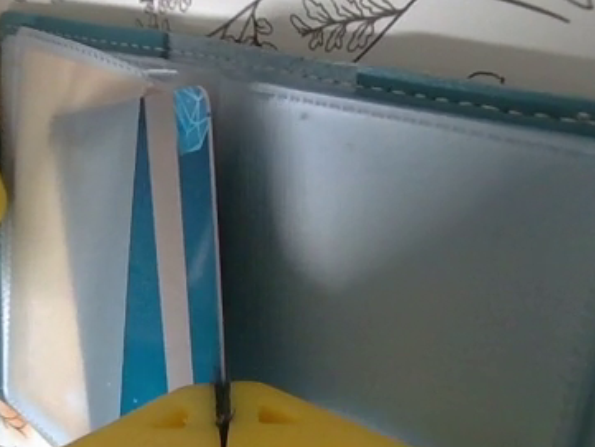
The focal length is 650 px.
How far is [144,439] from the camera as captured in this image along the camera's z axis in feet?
0.241

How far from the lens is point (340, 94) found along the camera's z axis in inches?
3.69

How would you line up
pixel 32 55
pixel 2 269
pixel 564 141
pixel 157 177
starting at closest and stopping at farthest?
pixel 564 141 → pixel 157 177 → pixel 32 55 → pixel 2 269

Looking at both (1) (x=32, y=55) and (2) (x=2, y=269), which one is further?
(2) (x=2, y=269)

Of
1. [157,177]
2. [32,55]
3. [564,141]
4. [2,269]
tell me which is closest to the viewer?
[564,141]

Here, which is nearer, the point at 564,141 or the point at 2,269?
the point at 564,141

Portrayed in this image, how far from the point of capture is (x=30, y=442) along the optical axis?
0.591ft

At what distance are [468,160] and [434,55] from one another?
0.71 inches

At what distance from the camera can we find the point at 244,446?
0.073 m

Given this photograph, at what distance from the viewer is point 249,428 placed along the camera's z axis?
0.255 feet

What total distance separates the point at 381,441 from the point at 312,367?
1.21 inches

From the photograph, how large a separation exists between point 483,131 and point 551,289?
21mm

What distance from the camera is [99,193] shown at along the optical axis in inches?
4.72

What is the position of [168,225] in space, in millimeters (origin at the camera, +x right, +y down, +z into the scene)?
(-20, 0, 101)

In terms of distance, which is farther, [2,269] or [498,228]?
[2,269]

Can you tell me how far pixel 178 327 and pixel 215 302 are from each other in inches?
0.41

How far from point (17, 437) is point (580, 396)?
159 mm

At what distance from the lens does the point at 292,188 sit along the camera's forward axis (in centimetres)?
10.0

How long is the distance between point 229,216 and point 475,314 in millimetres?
42

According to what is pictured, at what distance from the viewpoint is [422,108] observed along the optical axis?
0.286ft

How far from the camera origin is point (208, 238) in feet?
0.311

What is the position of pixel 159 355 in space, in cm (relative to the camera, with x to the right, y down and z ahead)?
(-2.3, 2.2, 10.8)

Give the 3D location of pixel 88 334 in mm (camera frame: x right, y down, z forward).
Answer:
(-43, 23, 131)
